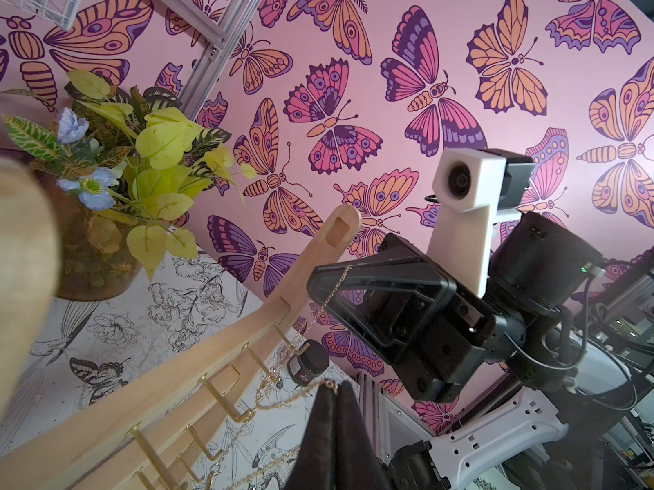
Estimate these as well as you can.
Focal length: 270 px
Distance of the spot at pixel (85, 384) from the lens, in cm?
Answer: approximately 35.1 cm
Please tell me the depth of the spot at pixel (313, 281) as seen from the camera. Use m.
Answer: approximately 0.157 m
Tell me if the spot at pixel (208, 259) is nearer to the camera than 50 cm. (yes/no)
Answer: no
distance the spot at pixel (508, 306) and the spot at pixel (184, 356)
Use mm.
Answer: approximately 231 mm
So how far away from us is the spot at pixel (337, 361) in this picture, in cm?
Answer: approximately 76.2 cm
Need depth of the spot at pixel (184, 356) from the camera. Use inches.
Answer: approximately 6.0 in
